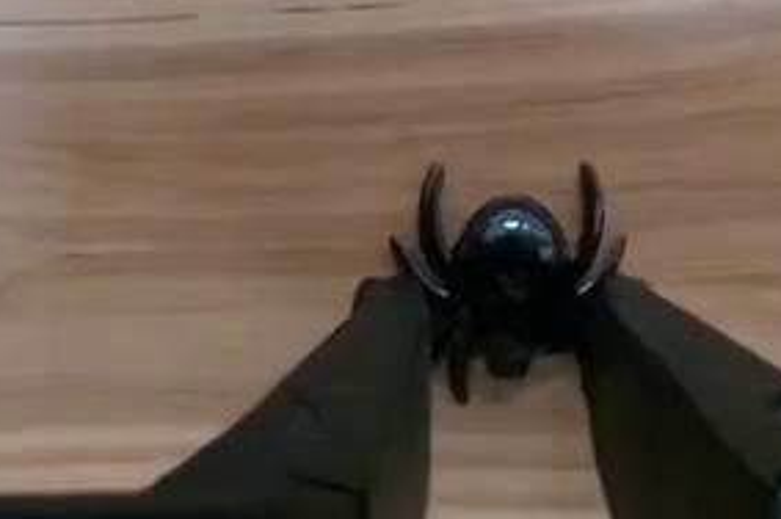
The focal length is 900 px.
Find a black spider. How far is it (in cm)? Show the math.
Position in the image: (503, 258)
Opposite edges: (426, 293), (606, 218)
Apparent size = √((606 - 426)² + (293 - 218)²) = 195 px
Real size ≈ 2.0 cm
Distance = focal length × real size / apparent size = 900 × 2.0 / 195 = 9.2 cm
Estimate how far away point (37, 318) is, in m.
0.094
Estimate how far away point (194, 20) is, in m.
0.086
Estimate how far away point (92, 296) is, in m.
0.093
